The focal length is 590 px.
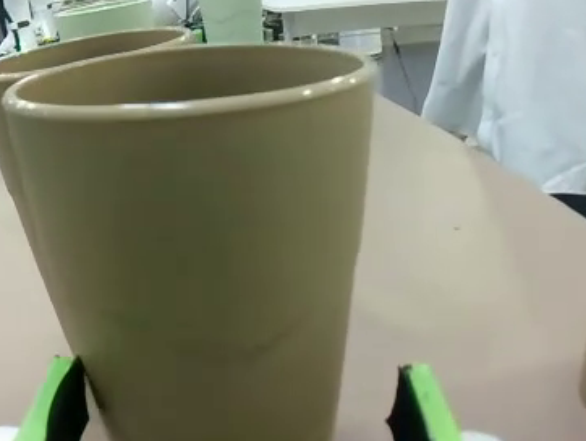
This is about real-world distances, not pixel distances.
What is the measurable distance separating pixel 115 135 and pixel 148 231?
0.69 inches

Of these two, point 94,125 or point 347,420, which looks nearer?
point 94,125

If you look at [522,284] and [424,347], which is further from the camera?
[522,284]

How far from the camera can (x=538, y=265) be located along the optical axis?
1.117 feet

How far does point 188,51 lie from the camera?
14.3 centimetres

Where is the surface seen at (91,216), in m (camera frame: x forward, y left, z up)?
(0.094, 0.034, 0.001)

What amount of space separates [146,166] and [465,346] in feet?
0.778

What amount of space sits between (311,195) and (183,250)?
0.077ft

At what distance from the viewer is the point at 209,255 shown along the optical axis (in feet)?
0.320

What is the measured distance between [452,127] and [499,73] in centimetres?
12.7

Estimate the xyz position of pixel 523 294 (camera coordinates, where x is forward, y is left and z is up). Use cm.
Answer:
(31.6, -13.4, -4.3)

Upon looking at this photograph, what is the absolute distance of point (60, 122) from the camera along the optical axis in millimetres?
85

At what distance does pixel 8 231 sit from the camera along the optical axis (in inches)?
17.36

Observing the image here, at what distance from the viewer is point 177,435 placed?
0.419 feet

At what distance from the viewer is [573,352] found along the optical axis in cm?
26.7

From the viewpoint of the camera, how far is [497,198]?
0.428 meters

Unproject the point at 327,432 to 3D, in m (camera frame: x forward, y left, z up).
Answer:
(0.154, -0.011, -0.058)

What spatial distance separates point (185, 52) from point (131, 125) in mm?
68

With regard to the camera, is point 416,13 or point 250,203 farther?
point 416,13

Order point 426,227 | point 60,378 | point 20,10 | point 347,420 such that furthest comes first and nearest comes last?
1. point 20,10
2. point 426,227
3. point 347,420
4. point 60,378

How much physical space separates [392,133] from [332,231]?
48.7 centimetres

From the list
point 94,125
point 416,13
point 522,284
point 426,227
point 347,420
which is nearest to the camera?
point 94,125

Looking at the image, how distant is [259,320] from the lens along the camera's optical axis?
11.2cm
